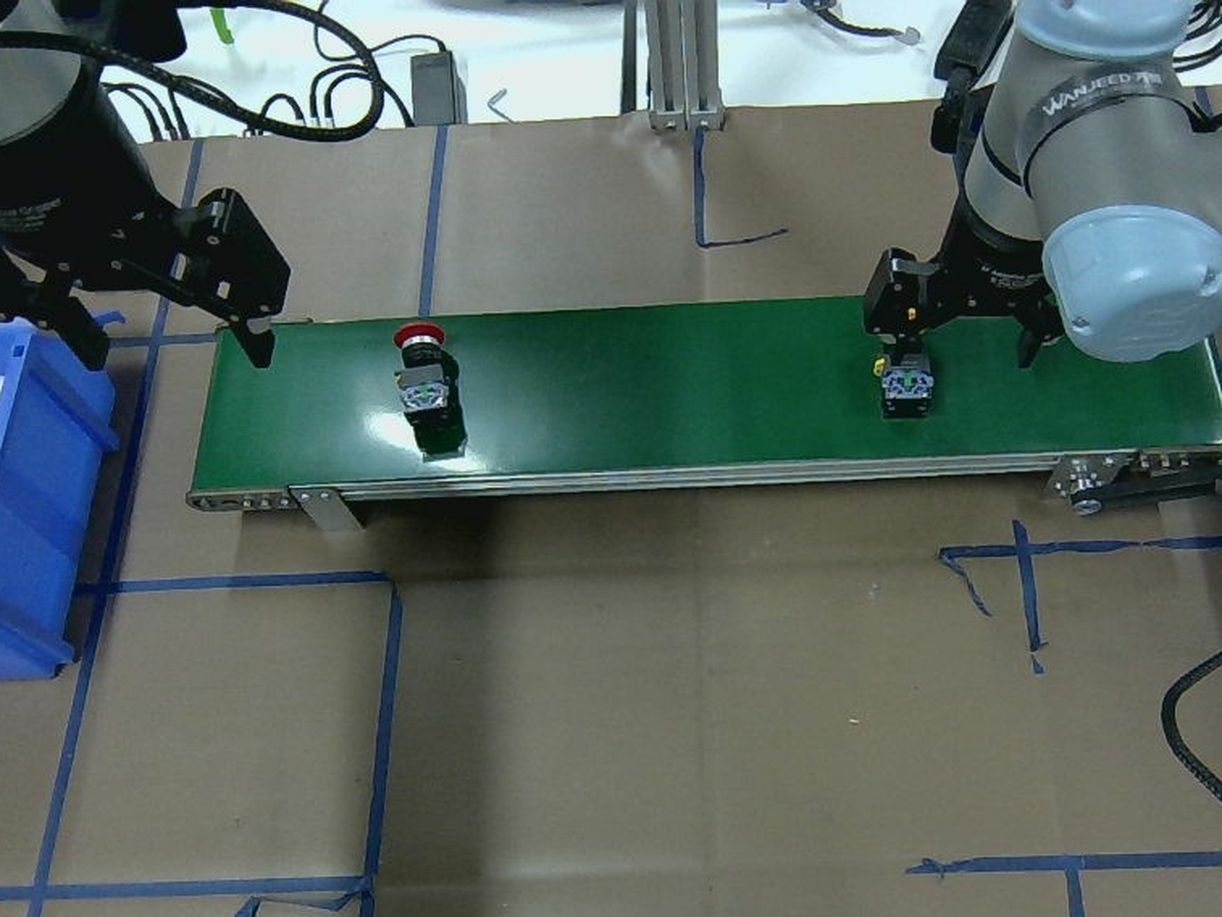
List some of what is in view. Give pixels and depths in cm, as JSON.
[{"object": "aluminium frame post", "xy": [683, 49], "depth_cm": 98.7}, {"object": "black power adapter", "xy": [439, 96], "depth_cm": 120.9}]
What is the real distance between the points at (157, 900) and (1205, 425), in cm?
83.3
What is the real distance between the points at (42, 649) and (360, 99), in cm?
69.4
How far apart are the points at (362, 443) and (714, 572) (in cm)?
28.9
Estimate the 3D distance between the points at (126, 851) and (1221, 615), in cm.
82.3
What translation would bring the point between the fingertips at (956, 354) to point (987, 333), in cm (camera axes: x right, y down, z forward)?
3.8, -2.8, 5.8
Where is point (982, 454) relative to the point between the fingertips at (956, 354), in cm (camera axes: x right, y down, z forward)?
2.5, 6.9, 2.4
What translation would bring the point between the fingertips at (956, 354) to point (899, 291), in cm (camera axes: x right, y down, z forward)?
-5.8, -2.3, -8.7
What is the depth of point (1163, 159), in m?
0.496
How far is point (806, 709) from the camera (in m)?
0.829
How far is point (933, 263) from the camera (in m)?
0.724
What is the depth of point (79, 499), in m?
0.915
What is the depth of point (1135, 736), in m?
0.809
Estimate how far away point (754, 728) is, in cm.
83.0
